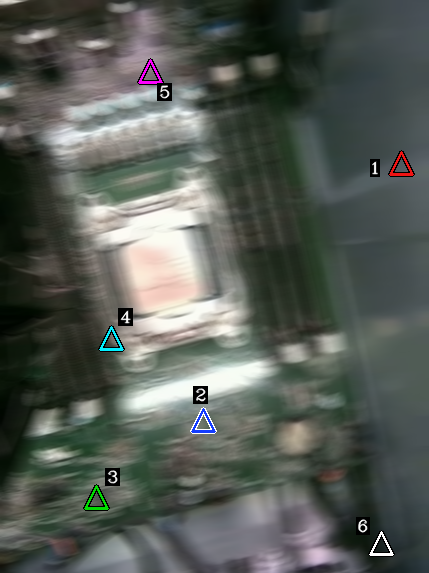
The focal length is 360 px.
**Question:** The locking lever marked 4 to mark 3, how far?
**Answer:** 9.8 cm

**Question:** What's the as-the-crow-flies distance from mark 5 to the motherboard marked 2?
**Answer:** 19.9 cm

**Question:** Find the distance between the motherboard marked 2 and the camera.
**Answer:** 20.9 cm

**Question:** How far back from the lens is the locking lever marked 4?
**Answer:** 20.2 cm

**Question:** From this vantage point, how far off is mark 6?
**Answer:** 23.2 cm

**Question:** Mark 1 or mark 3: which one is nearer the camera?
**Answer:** mark 1

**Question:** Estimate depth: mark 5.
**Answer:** 19.1 cm

